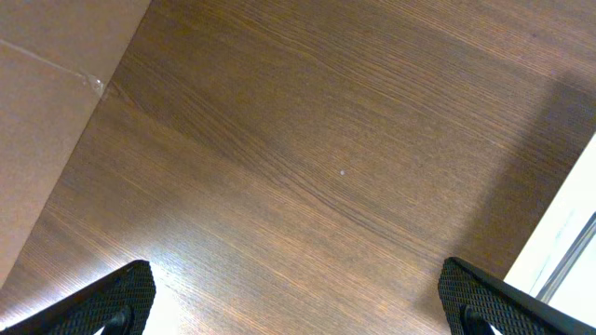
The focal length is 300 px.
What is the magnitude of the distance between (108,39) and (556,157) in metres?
0.60

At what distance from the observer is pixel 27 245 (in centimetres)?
44.7

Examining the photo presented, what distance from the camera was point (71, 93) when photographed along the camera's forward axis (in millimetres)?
405

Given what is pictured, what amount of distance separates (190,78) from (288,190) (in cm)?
21.3

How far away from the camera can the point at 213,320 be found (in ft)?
1.32

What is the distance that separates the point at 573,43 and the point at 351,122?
0.927ft

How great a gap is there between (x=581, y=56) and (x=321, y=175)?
1.133ft

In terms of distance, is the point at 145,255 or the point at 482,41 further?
the point at 145,255

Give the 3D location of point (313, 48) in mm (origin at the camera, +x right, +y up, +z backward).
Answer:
(20, 162, -409)

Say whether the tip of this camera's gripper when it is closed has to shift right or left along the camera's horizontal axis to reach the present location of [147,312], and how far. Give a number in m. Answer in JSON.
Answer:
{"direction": "left", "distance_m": 0.046}

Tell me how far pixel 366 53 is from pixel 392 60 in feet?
0.12

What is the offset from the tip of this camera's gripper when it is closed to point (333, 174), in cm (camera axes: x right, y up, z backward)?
(4.6, 2.6, -29.7)

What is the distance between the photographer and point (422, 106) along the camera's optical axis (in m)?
0.38

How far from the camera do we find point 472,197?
1.206 ft

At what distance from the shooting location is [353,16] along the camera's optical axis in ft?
1.33

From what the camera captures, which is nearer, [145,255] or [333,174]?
[333,174]

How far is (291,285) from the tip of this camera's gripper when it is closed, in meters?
0.32

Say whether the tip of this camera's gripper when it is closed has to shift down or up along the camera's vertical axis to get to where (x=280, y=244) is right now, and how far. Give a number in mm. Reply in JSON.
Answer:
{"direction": "down", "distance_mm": 66}

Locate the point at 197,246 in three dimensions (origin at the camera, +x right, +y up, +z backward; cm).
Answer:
(-13.8, -10.6, -41.1)

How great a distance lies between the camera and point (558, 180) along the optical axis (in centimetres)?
35.6

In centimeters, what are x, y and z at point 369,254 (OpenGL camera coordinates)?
(8.8, -10.8, -38.0)

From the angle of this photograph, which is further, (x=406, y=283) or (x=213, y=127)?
(x=213, y=127)

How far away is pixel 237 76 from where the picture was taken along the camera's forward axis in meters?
0.42

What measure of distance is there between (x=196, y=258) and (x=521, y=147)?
0.44 meters

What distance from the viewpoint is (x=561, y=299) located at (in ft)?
1.12
